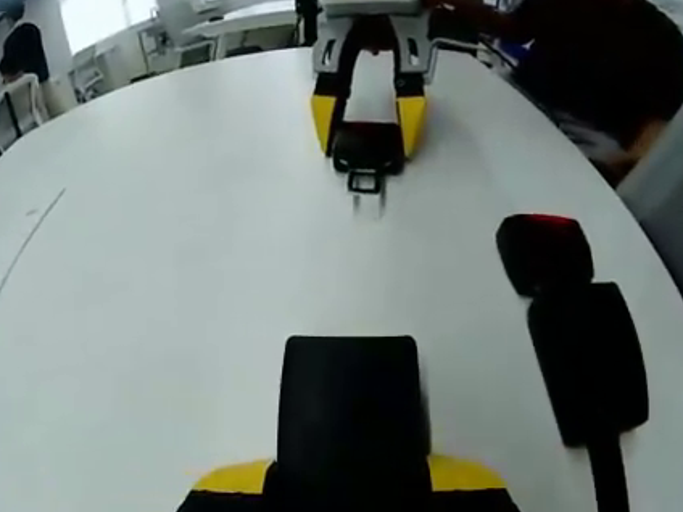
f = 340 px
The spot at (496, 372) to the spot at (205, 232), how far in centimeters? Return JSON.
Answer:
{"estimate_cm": 19.6}
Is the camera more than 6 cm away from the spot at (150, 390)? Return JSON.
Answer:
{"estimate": true}
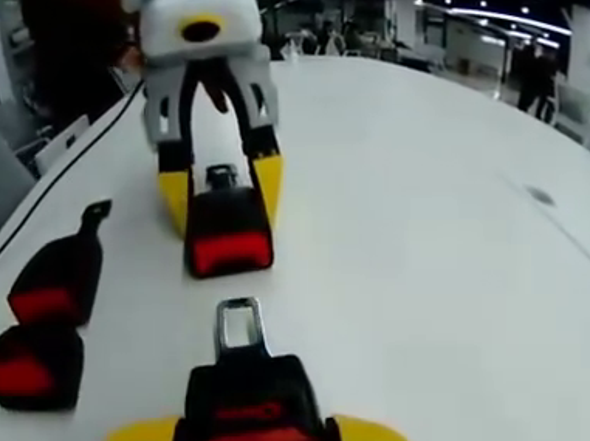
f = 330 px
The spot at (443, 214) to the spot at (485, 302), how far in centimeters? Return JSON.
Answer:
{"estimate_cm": 10.0}
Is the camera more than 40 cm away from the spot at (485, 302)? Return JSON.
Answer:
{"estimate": false}
